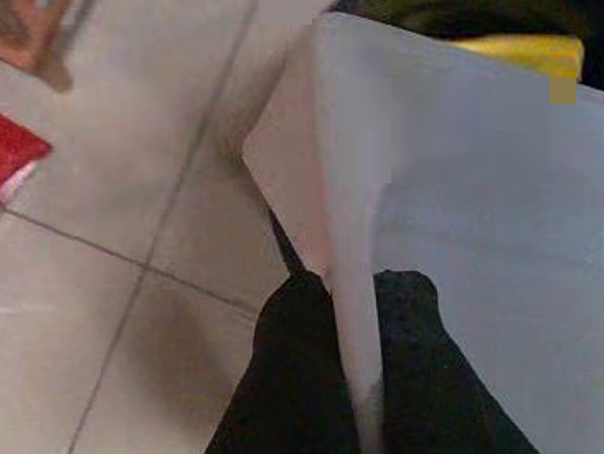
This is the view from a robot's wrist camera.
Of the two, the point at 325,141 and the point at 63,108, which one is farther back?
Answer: point at 63,108
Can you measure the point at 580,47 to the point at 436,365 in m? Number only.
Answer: 0.426
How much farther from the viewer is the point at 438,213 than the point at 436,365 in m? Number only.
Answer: 0.079
